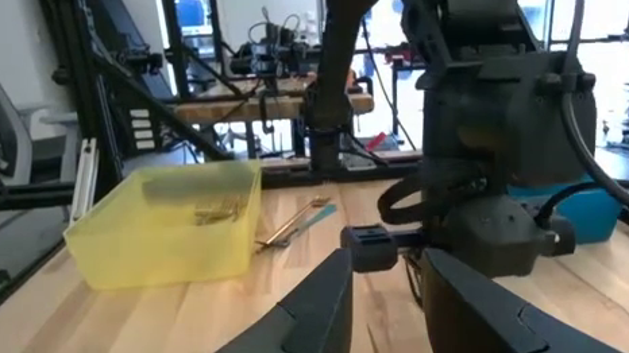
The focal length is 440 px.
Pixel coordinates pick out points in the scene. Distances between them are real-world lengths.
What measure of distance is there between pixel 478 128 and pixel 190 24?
2963mm

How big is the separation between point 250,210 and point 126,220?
181 millimetres

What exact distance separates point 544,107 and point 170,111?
637mm

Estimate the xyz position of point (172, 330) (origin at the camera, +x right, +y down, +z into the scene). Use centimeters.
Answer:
(-12.6, 13.8, 39.6)

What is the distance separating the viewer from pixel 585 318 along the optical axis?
355 mm

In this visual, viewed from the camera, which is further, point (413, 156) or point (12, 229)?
point (12, 229)

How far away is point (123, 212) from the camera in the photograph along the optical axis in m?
0.595

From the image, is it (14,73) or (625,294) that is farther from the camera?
(14,73)

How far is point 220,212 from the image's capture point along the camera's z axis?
666 millimetres

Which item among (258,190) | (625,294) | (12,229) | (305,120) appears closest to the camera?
(625,294)

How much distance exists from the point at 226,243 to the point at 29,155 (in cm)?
230.2

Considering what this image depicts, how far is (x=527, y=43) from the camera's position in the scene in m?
0.302

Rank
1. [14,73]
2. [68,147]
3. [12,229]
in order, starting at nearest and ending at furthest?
1. [68,147]
2. [12,229]
3. [14,73]

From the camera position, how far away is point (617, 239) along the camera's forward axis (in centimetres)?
48.3

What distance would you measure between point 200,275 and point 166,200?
23.7 cm

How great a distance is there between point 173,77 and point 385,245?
6.585 ft

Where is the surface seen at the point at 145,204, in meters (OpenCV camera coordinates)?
(-0.246, 0.041, 0.666)

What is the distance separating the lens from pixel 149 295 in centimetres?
45.8

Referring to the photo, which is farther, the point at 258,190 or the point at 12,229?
the point at 12,229

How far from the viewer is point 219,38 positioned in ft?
9.334

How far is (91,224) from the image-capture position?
1.656 feet

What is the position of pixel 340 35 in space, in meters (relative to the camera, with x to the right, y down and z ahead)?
(0.036, -0.184, 0.583)

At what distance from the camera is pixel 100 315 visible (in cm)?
42.7
